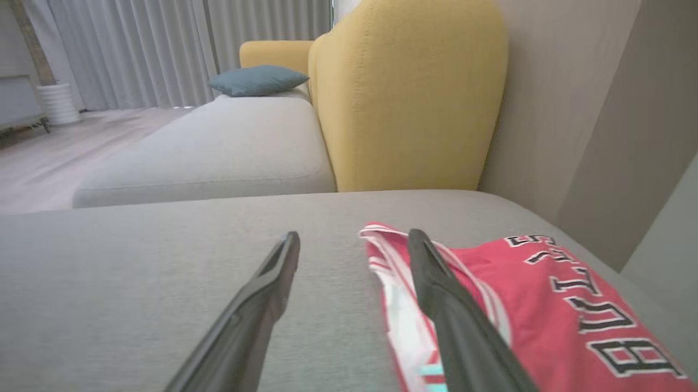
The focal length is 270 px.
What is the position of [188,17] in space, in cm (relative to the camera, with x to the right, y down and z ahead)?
(-175.0, -219.1, 282.9)

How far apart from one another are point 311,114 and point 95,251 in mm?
975

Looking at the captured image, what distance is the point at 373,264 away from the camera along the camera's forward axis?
0.732 feet

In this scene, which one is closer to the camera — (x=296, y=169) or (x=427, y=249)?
(x=427, y=249)

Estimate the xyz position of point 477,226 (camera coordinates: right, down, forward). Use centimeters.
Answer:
(16.3, 1.1, 33.9)

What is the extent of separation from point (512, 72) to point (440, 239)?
0.398 meters

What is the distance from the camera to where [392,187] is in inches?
21.63

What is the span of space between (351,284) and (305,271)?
0.046 metres

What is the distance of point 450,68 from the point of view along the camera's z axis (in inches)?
17.69

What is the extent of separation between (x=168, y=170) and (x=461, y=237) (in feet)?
1.919

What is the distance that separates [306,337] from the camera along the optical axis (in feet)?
0.640

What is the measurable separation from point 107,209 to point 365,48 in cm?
46.1

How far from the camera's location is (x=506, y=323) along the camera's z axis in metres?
0.163

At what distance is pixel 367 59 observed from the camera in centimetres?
44.2

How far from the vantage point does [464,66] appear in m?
0.452

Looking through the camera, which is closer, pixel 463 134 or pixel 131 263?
pixel 131 263

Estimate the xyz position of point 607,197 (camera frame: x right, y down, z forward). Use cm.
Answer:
(42.1, -3.4, 42.3)

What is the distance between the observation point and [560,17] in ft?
1.276

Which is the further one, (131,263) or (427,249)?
(131,263)

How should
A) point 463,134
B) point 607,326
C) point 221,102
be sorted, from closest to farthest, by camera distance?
1. point 607,326
2. point 463,134
3. point 221,102

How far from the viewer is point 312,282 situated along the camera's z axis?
241 millimetres

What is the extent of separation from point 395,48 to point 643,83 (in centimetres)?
34.4

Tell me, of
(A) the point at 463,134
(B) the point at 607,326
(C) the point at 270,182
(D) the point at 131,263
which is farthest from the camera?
(C) the point at 270,182
